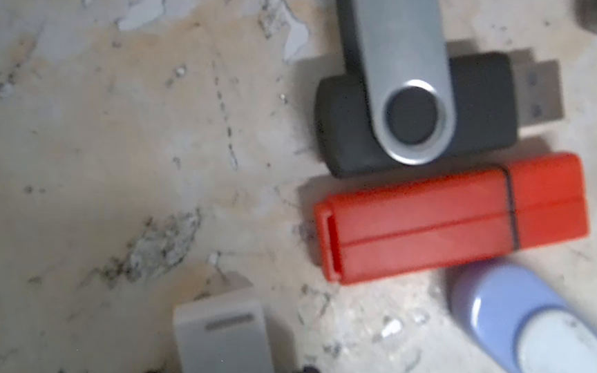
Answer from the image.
- Tell me how far into the scene the spot at pixel x=432, y=204 sits, measured from the camera. Give it in centimeters. Say it as you would aloud.
- ten centimetres
- Depth estimate for the spot at pixel x=140, y=73, please. Give it in centimeters. Say it as you would aloud.
- nine centimetres
- Give me the range from the camera to the spot at pixel x=510, y=81. Give it in centimeters. Say it as you would aloud.
- ten centimetres
- How far is the spot at pixel x=184, y=258 away from the spot at pixel x=466, y=212? Give it in centimeters. Say it as you would aloud.
- six centimetres
